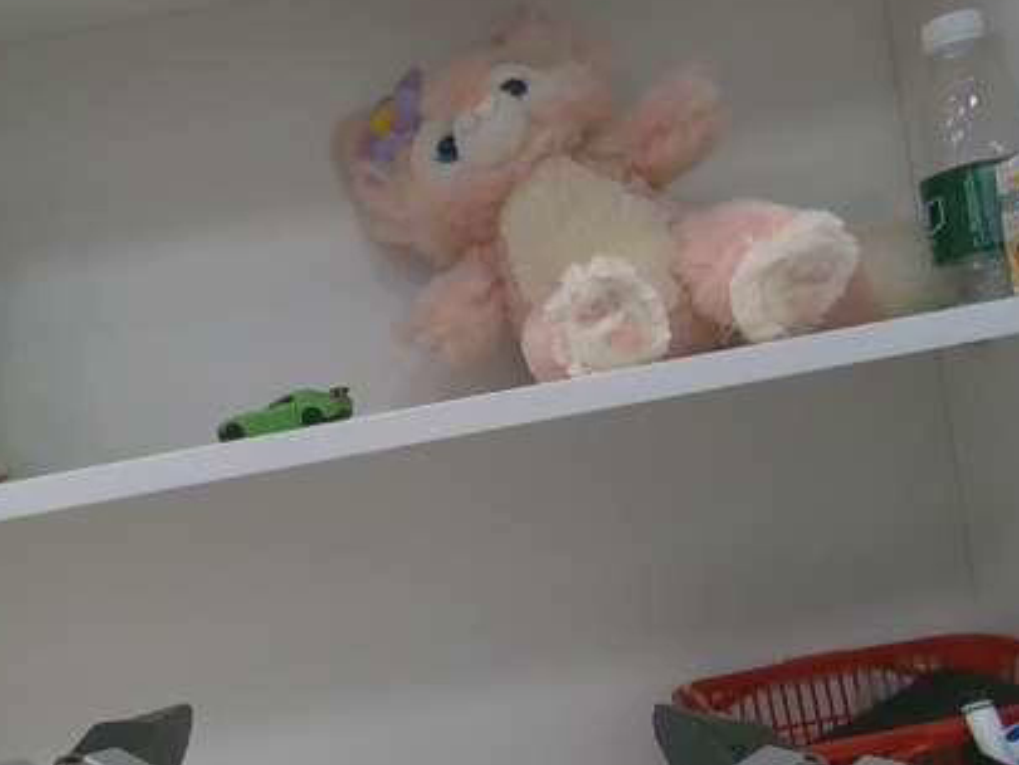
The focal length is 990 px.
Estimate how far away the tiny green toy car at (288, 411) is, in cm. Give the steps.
Real span ≈ 7.9 cm
Opposite edges: (220, 425), (350, 399)
Apparent span = √((350 − 220)² + (425 − 399)²) = 133 px
Distance from the camera = focal length × real span / apparent span = 990 × 7.9 / 133 = 58.8 cm
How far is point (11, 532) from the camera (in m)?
0.738
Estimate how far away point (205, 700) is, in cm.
74.5
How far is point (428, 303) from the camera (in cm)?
64.8
